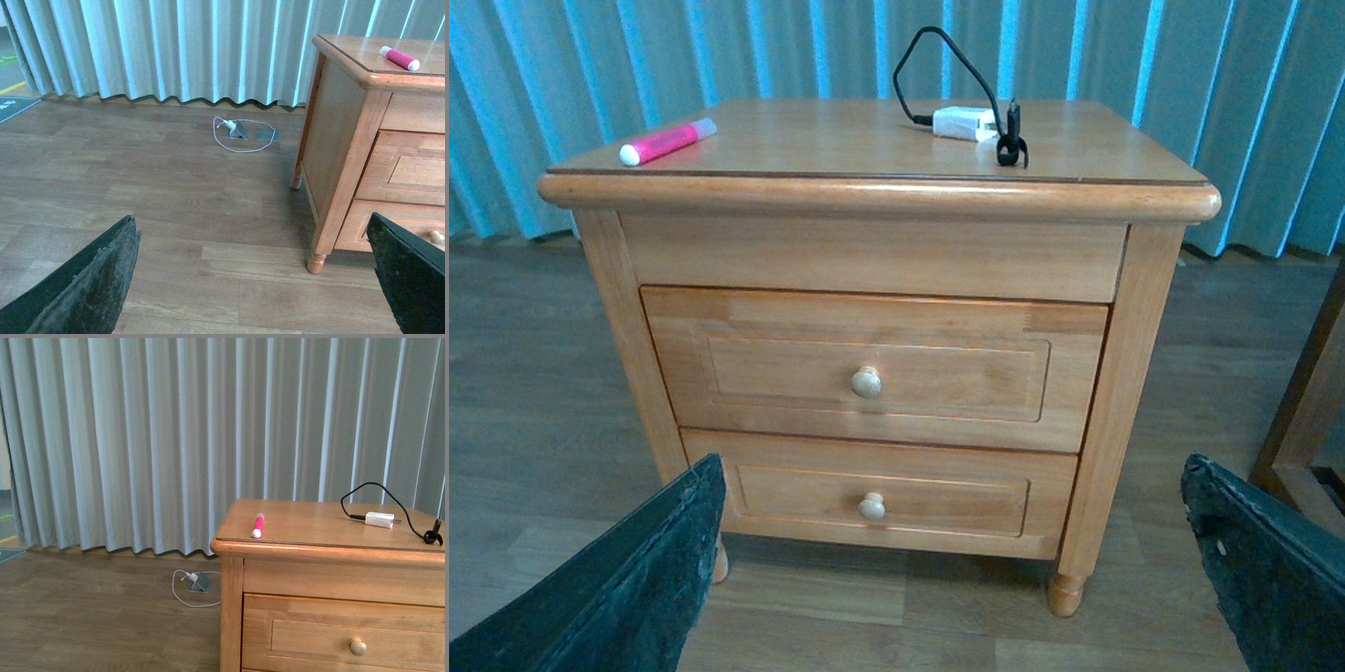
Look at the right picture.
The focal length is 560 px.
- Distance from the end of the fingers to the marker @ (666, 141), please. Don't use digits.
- Forty-four centimetres.
